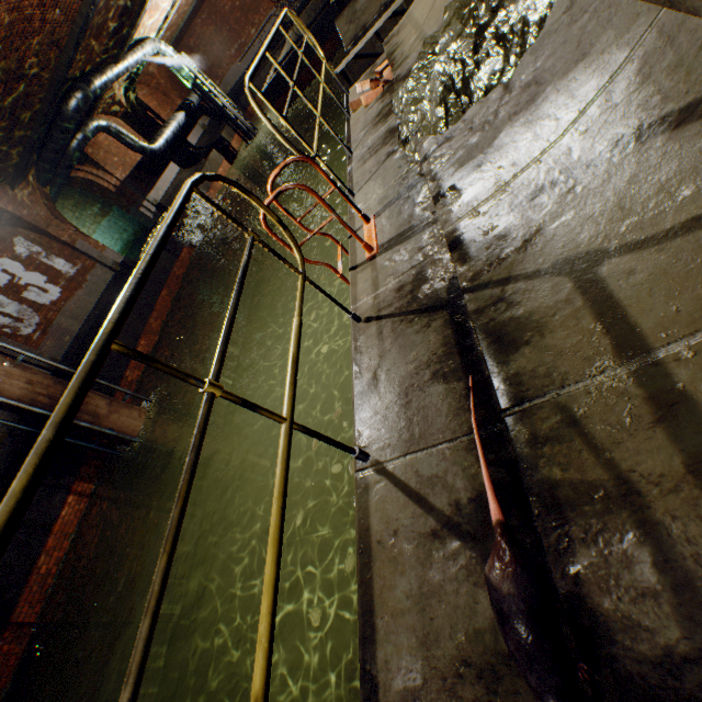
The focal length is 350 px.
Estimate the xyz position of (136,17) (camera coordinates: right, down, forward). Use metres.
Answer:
(-7.36, -11.47, 12.05)

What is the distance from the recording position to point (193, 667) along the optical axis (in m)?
8.47

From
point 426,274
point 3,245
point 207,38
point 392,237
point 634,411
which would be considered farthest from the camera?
point 207,38

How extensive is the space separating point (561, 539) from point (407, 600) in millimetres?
672

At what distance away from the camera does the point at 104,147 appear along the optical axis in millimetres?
16734

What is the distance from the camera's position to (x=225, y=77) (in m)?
25.4

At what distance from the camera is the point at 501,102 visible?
2.28 m

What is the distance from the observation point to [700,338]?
40.2 inches

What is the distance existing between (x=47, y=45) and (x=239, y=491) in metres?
12.5

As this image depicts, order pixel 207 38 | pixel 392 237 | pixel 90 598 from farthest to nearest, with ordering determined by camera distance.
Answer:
1. pixel 207 38
2. pixel 90 598
3. pixel 392 237

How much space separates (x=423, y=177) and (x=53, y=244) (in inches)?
615

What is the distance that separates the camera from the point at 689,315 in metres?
1.06

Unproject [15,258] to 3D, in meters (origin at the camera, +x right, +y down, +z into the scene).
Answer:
(-11.31, -3.13, 11.85)

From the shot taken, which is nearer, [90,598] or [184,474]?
[184,474]

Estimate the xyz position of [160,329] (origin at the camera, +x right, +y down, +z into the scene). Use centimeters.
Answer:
(-668, -75, 1231)

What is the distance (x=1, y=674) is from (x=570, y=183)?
38.2 ft

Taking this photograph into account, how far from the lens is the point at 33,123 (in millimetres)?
10078

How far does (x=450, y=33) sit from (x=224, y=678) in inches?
480

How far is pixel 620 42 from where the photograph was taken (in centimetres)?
157

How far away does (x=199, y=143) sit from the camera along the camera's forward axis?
888 inches

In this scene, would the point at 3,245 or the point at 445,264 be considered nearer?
the point at 445,264

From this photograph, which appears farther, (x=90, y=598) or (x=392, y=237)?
(x=90, y=598)

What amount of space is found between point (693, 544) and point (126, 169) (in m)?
22.2
